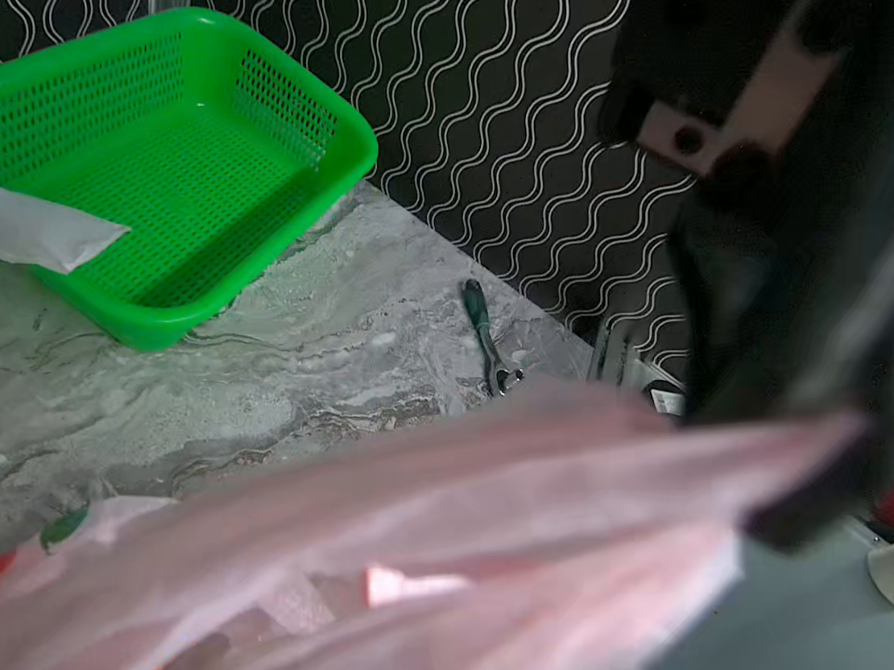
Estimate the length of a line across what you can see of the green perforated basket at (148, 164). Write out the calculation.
Physical size ≈ 27.1 cm
Edge pixels: (46, 50), (270, 264)
Size in pixels = √((270 - 46)² + (264 - 50)²) = 310 px
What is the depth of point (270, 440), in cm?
48.1
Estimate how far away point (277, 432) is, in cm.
48.8
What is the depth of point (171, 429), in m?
0.451
